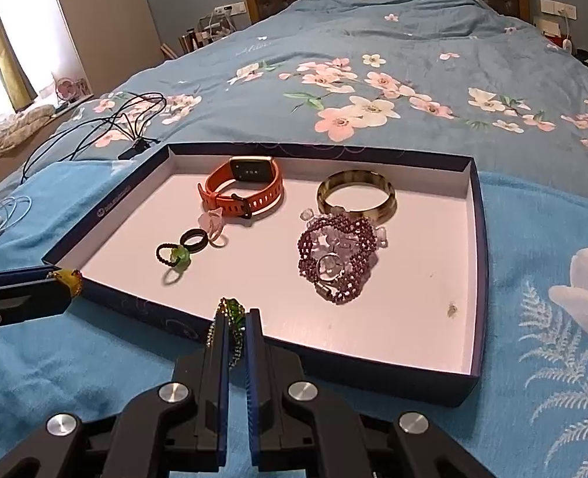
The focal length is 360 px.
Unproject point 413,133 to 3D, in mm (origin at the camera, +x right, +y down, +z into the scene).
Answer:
(178, -151, 489)

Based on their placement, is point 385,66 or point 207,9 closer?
point 385,66

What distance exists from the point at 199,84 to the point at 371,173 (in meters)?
0.87

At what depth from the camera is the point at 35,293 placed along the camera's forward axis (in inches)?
5.25

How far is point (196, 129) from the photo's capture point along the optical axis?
0.58m

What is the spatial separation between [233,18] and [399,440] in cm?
270.9

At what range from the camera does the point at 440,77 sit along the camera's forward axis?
2.499ft

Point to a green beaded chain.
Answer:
(231, 315)

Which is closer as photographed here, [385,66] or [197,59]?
[385,66]

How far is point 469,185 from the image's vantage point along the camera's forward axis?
0.26 meters

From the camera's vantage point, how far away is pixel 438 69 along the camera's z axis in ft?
2.64

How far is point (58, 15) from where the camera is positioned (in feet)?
5.49

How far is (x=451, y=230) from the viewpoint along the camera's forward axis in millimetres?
242

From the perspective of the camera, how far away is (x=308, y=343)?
7.55 inches

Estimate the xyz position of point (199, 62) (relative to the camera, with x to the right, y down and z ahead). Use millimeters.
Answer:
(-328, -656, 1181)

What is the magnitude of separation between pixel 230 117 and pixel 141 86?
0.72 m

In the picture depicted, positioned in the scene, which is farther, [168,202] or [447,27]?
[447,27]

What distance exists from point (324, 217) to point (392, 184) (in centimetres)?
8.4
